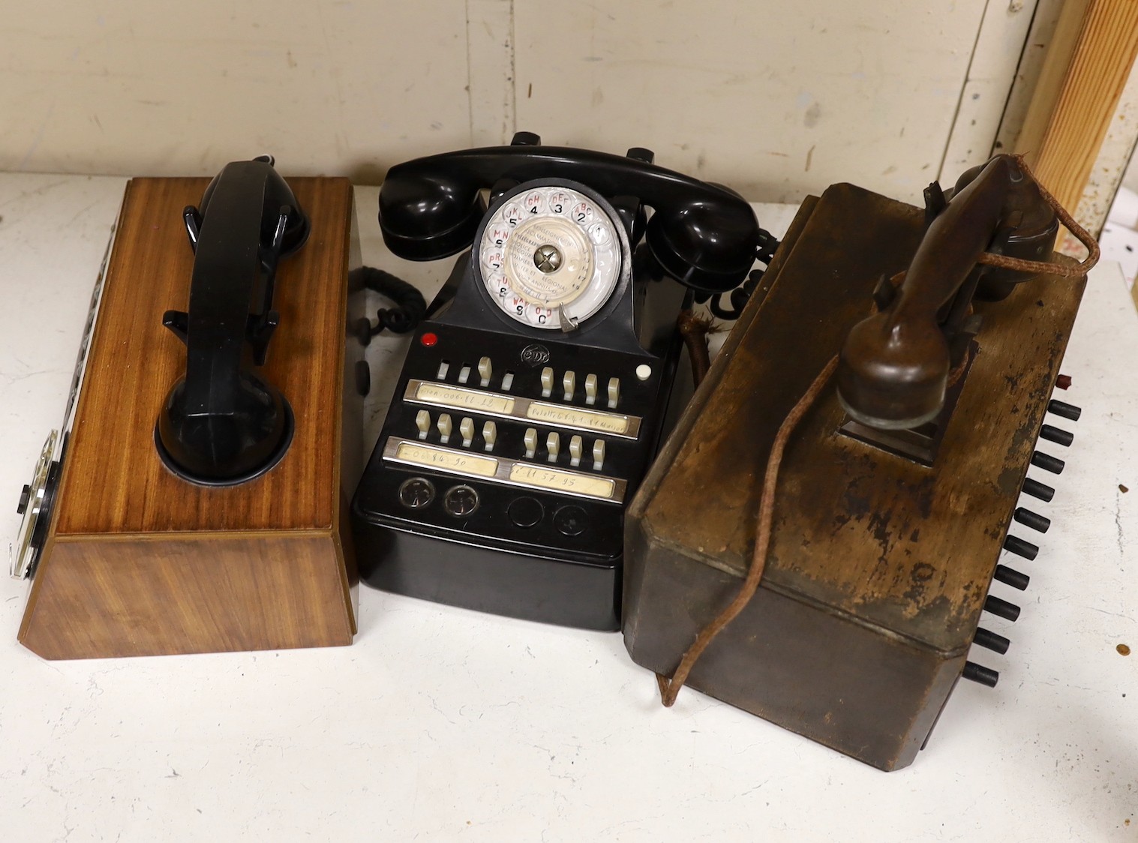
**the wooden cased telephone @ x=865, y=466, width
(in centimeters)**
Approximately 19.1 centimeters.

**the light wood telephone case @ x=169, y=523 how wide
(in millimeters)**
Approximately 159 millimeters.

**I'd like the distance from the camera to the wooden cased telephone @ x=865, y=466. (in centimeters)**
Approximately 86.0 centimeters.

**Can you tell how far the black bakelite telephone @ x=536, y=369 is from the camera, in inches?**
Approximately 38.3 inches.

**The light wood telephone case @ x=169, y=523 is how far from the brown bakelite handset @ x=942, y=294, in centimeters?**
Approximately 41.2 centimeters.

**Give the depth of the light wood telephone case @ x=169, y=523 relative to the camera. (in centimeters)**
Approximately 87.6 centimeters.

